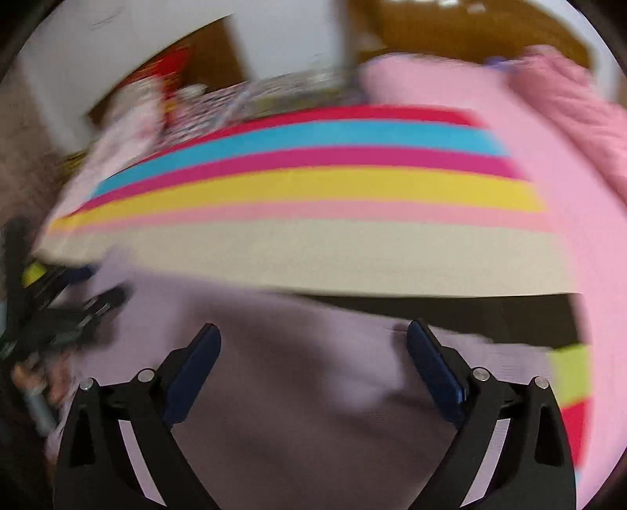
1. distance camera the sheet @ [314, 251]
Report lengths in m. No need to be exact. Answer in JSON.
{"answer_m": 0.17}
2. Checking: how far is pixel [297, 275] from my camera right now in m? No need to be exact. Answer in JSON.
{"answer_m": 0.16}
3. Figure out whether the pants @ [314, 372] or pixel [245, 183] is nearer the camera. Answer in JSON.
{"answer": "pants @ [314, 372]"}
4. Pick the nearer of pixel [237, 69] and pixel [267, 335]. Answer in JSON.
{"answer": "pixel [267, 335]"}
